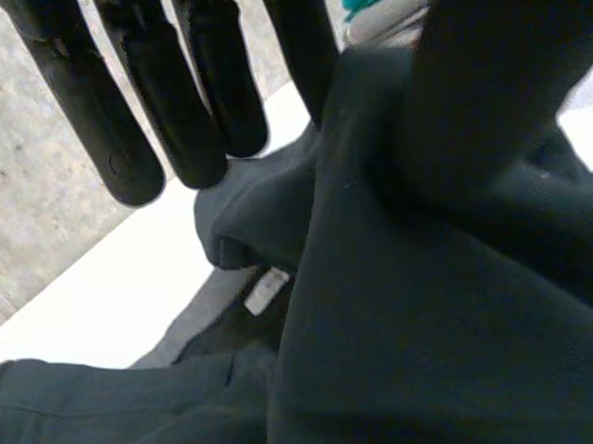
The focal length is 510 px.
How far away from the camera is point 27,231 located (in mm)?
652

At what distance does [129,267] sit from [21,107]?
0.913 feet

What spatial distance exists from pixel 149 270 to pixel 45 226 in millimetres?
231

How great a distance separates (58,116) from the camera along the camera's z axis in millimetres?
680

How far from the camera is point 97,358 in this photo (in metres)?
0.43

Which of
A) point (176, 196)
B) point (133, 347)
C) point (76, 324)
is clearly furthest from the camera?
point (176, 196)

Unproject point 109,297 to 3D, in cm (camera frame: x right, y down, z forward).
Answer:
(-19.7, 7.9, 52.7)

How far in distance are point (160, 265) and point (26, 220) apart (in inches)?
9.81

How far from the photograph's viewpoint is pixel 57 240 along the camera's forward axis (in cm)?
67.9

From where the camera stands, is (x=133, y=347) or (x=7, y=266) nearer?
(x=133, y=347)

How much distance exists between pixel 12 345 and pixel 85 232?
197 mm

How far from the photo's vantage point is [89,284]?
59.2 centimetres

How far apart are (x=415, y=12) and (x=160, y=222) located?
15.96 inches

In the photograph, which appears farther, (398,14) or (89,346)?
(398,14)

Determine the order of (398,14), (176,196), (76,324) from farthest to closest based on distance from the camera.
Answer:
(176,196) > (398,14) > (76,324)

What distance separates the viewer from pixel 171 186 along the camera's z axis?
779 mm

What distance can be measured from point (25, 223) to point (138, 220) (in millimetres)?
146

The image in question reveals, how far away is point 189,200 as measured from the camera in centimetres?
66.6

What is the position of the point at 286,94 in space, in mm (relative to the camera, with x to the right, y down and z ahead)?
(-19, -229, 902)

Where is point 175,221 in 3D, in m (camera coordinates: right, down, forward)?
(-0.150, -0.001, 0.622)

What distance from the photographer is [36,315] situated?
1.956 ft

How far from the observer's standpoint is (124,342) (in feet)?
1.41

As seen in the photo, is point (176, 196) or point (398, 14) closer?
point (398, 14)
